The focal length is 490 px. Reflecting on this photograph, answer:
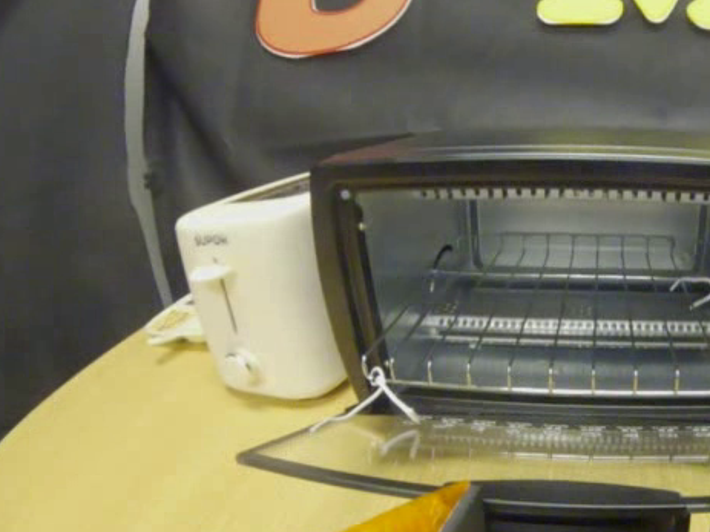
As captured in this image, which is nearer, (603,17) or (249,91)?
(603,17)

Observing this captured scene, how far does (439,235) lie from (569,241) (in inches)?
5.04

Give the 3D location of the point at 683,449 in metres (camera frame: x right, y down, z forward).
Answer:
(0.175, 0.123, 0.214)

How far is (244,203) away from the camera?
35.9 centimetres

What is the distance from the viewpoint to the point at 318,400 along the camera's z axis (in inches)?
14.38

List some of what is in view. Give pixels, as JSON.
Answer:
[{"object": "door handle", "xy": [586, 514]}]

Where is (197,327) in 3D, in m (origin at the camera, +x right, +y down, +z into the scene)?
(-0.170, 0.063, 0.484)

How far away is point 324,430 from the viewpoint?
12.79 inches

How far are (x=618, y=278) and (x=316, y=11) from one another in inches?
24.87

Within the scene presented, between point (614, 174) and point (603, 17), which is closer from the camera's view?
point (614, 174)

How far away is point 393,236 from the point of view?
316 millimetres

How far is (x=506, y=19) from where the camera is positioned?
0.56m

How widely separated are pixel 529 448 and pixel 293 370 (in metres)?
0.17

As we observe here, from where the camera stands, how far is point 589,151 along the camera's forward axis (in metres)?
0.20

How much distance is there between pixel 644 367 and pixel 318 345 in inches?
8.62

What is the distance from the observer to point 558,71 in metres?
0.55

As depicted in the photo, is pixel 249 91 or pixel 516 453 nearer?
pixel 516 453

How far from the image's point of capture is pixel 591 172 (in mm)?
195
